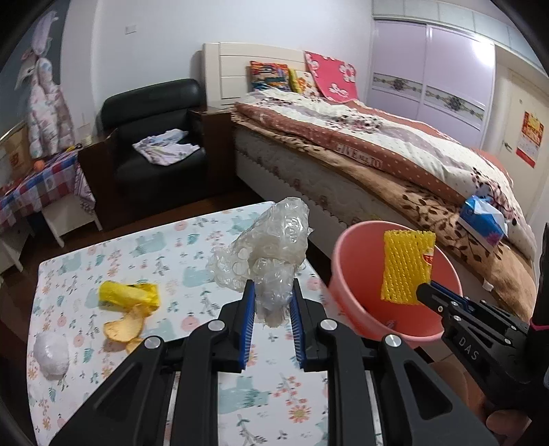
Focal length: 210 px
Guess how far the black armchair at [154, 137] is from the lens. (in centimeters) About 108.5 cm.
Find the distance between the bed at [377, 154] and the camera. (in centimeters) About 55.1 cm.
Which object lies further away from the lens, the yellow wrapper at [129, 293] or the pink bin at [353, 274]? The pink bin.
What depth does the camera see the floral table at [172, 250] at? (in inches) About 12.2 in.
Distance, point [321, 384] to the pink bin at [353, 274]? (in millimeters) About 236 mm.
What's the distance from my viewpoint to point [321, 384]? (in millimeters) About 175 mm.
